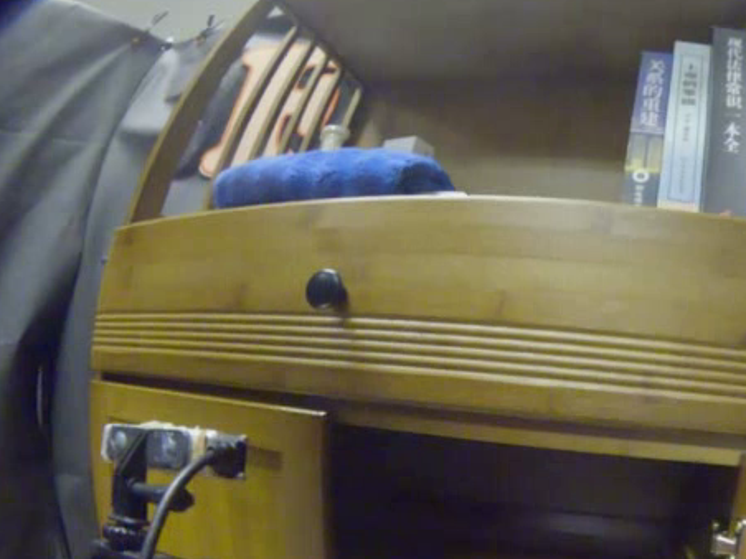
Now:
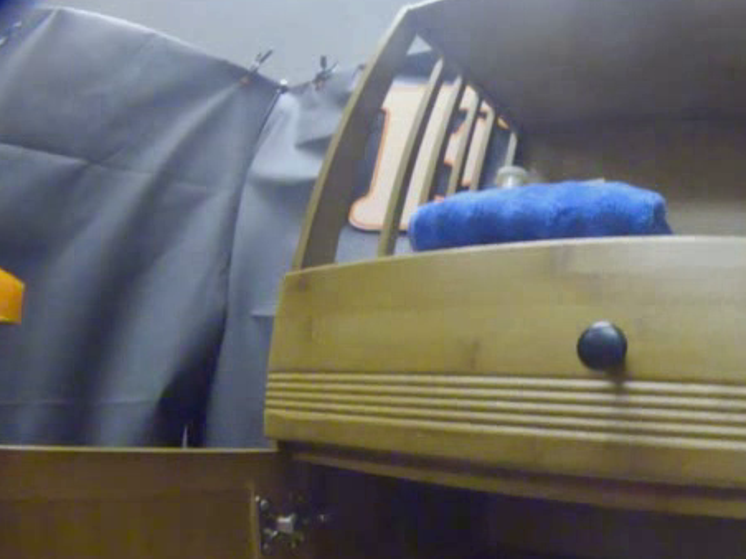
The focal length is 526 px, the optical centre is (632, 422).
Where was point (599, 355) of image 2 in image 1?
[324, 295]
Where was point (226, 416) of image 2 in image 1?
[73, 350]
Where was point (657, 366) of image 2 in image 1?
[374, 305]
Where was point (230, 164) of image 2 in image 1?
[104, 119]
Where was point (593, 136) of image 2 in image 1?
[426, 93]
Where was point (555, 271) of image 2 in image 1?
[309, 225]
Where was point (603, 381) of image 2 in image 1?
[333, 317]
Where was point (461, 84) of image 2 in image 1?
[310, 46]
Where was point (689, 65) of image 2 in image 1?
[521, 31]
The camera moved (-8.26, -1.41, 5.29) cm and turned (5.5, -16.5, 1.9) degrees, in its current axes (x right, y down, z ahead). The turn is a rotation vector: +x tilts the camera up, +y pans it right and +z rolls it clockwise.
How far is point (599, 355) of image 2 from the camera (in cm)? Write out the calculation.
Same point in image 1: (324, 295)
Lens distortion: too large to triangulate
Depth ≈ 26.1 cm
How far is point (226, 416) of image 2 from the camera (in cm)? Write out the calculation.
Same point in image 1: (73, 350)
Lens distortion: too large to triangulate
Depth ≈ 58.3 cm
